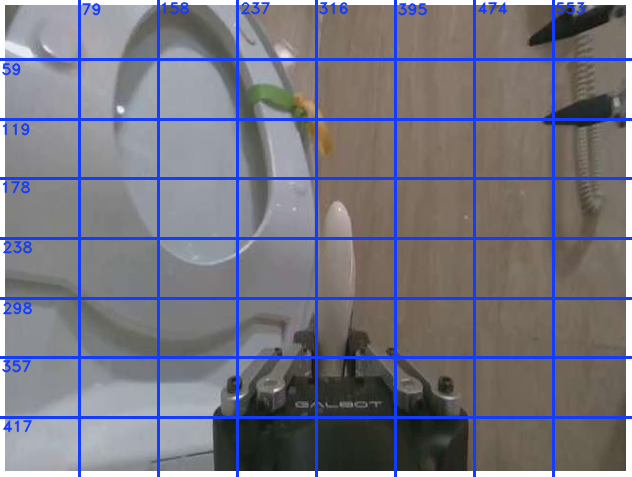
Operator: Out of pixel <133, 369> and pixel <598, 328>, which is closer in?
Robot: pixel <133, 369>
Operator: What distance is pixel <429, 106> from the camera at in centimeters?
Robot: ~74.0 centimetres
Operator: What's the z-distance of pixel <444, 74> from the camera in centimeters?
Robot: ~72.7 centimetres
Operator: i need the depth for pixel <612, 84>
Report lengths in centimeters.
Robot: ~50.9 centimetres
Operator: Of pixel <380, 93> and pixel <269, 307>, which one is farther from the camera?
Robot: pixel <380, 93>
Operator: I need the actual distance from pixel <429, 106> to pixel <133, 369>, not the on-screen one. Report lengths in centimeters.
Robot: ~70.5 centimetres
